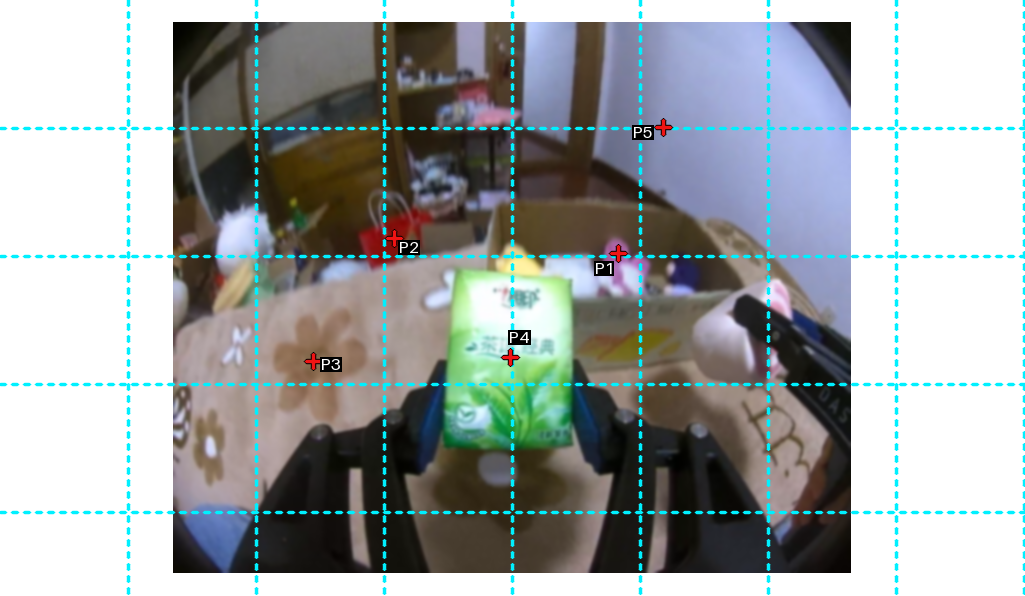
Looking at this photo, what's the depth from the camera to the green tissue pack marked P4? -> 3.9 inches
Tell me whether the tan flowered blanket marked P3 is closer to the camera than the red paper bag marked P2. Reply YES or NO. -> YES
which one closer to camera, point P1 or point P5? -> point P1
